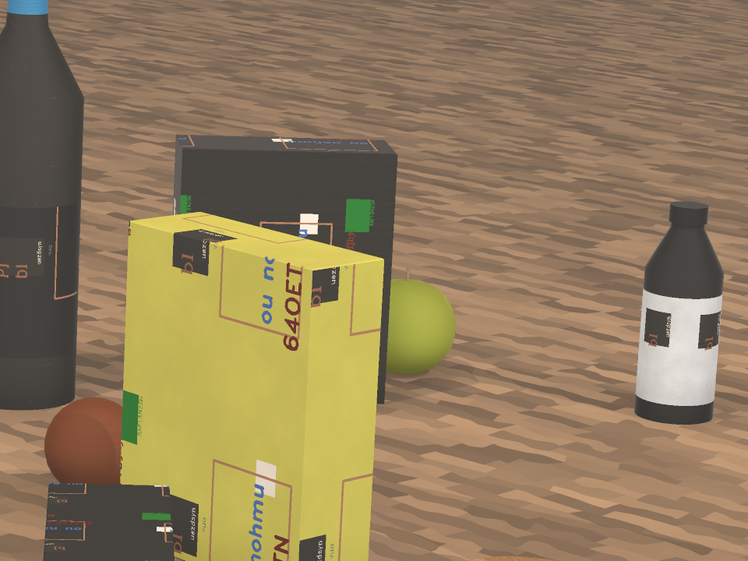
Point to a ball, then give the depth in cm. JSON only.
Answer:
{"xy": [86, 442], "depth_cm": 193.3}

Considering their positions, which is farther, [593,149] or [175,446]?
[593,149]

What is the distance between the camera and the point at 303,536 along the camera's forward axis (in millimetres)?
1760

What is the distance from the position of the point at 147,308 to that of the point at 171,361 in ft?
0.125

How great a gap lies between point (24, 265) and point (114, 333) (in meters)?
0.291

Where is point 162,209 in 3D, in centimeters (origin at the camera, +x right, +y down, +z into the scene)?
(-21.8, -7.3, 297.7)

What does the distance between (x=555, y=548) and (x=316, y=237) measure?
407mm

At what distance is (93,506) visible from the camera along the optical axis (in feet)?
5.627

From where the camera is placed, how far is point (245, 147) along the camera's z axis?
220.0 centimetres

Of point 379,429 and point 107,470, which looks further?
point 379,429

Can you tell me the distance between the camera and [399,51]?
168.21 inches

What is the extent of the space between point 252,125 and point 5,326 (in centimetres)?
139.9

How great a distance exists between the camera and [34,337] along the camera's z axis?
2167 mm

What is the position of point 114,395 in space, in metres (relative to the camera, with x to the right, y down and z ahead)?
(-0.201, 0.089, 2.234)

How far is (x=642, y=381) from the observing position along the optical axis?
2.247 metres

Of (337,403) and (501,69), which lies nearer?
(337,403)

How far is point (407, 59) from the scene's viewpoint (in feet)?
13.733

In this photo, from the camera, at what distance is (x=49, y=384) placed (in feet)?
7.159
